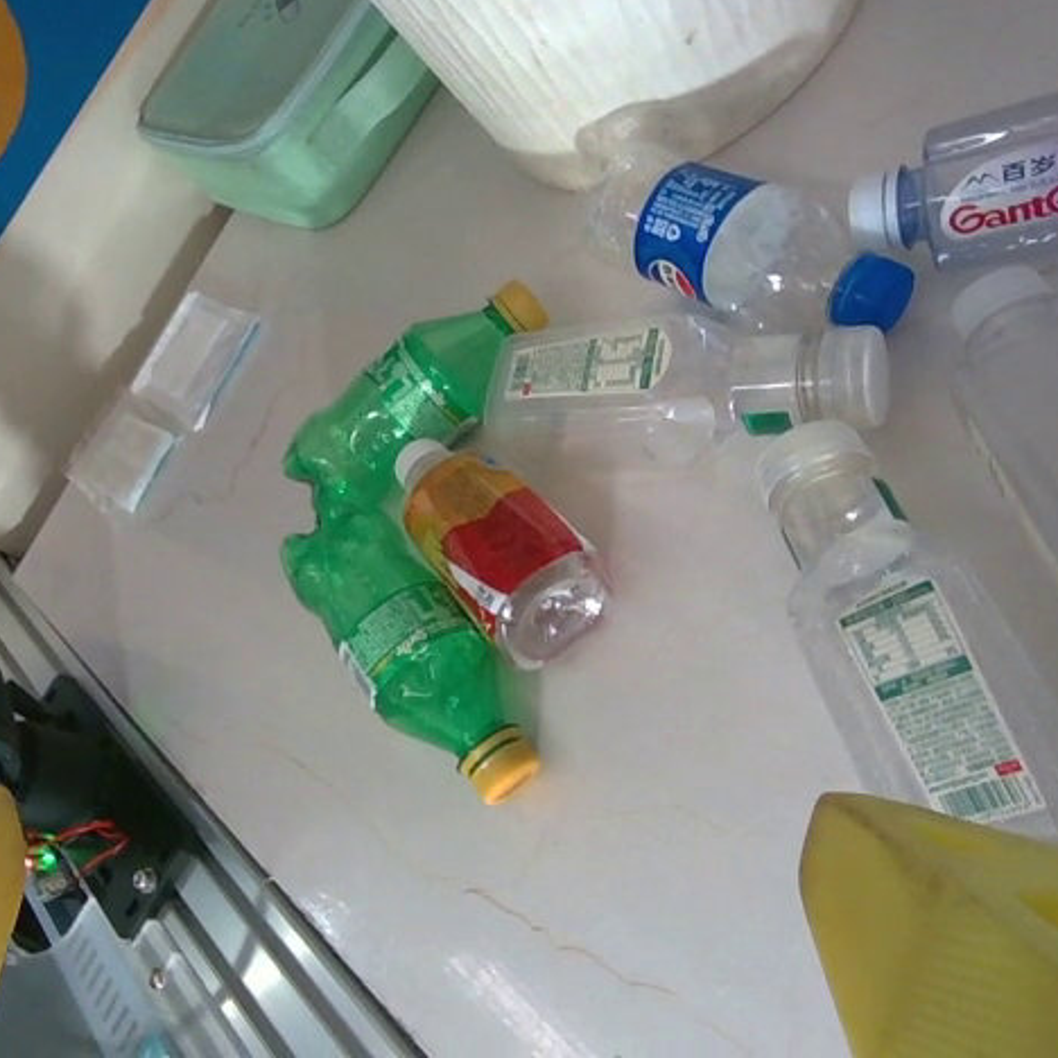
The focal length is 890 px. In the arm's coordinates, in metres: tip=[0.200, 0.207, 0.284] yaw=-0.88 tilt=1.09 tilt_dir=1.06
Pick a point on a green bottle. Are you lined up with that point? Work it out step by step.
Green bottle: at (421, 392)
Where the gripper would land, going straight down: (885, 954)
Gap right in the picture ≈ -0.145 m
Gap up in the picture ≈ 0.258 m
Picture right, in the arm's axes = (cos(yaw), sin(yaw)) = (cos(-0.88), sin(-0.88)) = (0.637, -0.771)
Picture up, in the arm's axes = (-sin(yaw), cos(yaw)) = (0.771, 0.637)
Move = gap right × picture right + gap up × picture up = -0.145 × (0.637, -0.771) + 0.258 × (0.771, 0.637) = (0.107, 0.276) m
New position = tip + move = (0.200, 0.207) + (0.107, 0.276) = (0.307, 0.483) m
Distance to move = √(0.107² + 0.276²) = 0.296 m
Lined up (within 0.02 m)? 0.296 ≥ 0.02, so no
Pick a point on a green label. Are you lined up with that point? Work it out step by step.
Green label: at (421, 611)
Where the gripper would land, going straight down: (885, 954)
Gap right in the picture ≈ -0.147 m
Gap up in the picture ≈ 0.139 m
Picture right, in the arm's axes = (cos(yaw), sin(yaw)) = (cos(-0.88), sin(-0.88)) = (0.637, -0.771)
Picture up, in the arm's axes = (-sin(yaw), cos(yaw)) = (0.771, 0.637)
Move = gap right × picture right + gap up × picture up = -0.147 × (0.637, -0.771) + 0.139 × (0.771, 0.637) = (0.014, 0.202) m
New position = tip + move = (0.200, 0.207) + (0.014, 0.202) = (0.214, 0.409) m
Distance to move = √(0.014² + 0.202²) = 0.202 m
Lined up (within 0.02 m)? 0.202 ≥ 0.02, so no
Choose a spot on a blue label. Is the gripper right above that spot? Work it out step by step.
Blue label: at (692, 197)
Where the gripper would land, going straight down: (885, 954)
Gap right in the picture ≈ 0.003 m
Gap up in the picture ≈ 0.294 m
Picture right, in the arm's axes = (cos(yaw), sin(yaw)) = (cos(-0.88), sin(-0.88)) = (0.637, -0.771)
Picture up, in the arm's axes = (-sin(yaw), cos(yaw)) = (0.771, 0.637)
Move = gap right × picture right + gap up × picture up = 0.003 × (0.637, -0.771) + 0.294 × (0.771, 0.637) = (0.229, 0.185) m
New position = tip + move = (0.200, 0.207) + (0.229, 0.185) = (0.429, 0.392) m
Distance to move = √(0.229² + 0.185²) = 0.294 m
Lined up (within 0.02 m)? 0.294 ≥ 0.02, so no
